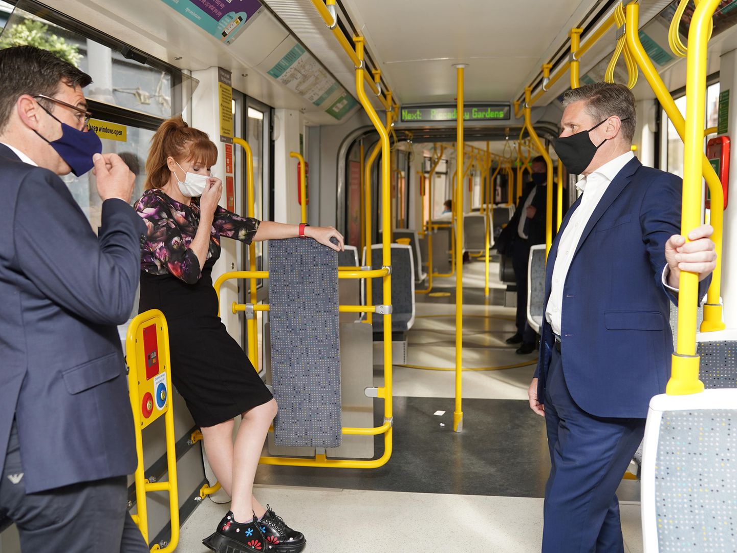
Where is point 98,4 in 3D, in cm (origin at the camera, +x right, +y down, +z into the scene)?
(-111, -111, 280)

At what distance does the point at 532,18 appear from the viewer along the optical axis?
4115 millimetres

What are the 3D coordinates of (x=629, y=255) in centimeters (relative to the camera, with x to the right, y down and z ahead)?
(75, -6, 200)

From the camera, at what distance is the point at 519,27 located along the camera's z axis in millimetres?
4368

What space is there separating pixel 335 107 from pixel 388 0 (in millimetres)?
3027

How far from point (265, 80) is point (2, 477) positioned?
372 centimetres

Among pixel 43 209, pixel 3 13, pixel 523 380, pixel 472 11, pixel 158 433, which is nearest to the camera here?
pixel 43 209

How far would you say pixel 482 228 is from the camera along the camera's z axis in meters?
18.0

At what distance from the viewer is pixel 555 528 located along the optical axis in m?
2.18

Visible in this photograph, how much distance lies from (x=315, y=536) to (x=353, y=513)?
31cm

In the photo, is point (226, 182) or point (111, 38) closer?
point (111, 38)

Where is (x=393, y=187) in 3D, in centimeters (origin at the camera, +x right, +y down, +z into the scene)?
(49, -172, 1342)

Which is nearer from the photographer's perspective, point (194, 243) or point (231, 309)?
point (194, 243)

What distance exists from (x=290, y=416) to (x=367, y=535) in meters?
0.73

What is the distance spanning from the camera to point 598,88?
2.22 meters

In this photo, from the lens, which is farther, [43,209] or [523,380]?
[523,380]

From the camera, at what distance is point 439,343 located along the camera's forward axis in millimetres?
7678

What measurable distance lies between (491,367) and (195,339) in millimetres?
4184

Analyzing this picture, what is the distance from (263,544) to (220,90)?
2629 millimetres

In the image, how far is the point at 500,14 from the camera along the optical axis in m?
4.02

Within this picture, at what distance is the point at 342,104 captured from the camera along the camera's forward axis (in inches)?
268

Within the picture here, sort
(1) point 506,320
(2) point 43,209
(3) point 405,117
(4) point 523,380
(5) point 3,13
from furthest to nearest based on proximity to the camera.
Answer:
(1) point 506,320, (3) point 405,117, (4) point 523,380, (5) point 3,13, (2) point 43,209

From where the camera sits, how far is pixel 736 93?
4.40 meters
